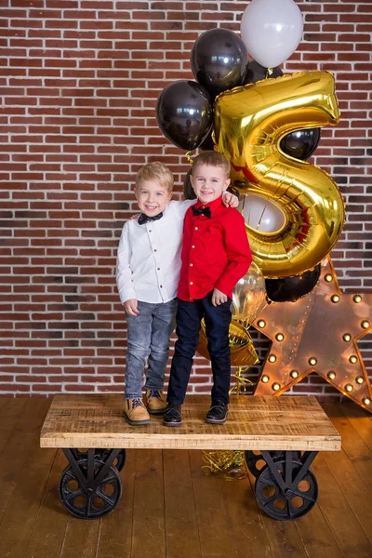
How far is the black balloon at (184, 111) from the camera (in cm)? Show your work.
Edges: (186, 79), (186, 151)
Physical size ≈ 27.7 cm
Size in the image = 151 - 79 = 72 px
Focal length ≈ 740 px
Distance from the camera = focal length × physical size / size in the image = 740 × 27.7 / 72 = 284.7 cm
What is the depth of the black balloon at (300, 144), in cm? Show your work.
Edges: (279, 143), (318, 143)
Physical size ≈ 16.1 cm
Size in the image = 318 - 279 = 39 px
Distance from the camera = focal length × physical size / size in the image = 740 × 16.1 / 39 = 305.5 cm
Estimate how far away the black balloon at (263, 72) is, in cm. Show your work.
Edges: (243, 83), (283, 73)
Physical size ≈ 17.0 cm
Size in the image = √((283 - 243)² + (83 - 73)²) = 41 px
Distance from the camera = focal length × physical size / size in the image = 740 × 17.0 / 41 = 306.8 cm
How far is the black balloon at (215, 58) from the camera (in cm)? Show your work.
Edges: (215, 28), (215, 96)
Physical size ≈ 26.3 cm
Size in the image = 96 - 28 = 68 px
Distance from the camera = focal length × physical size / size in the image = 740 × 26.3 / 68 = 286.2 cm
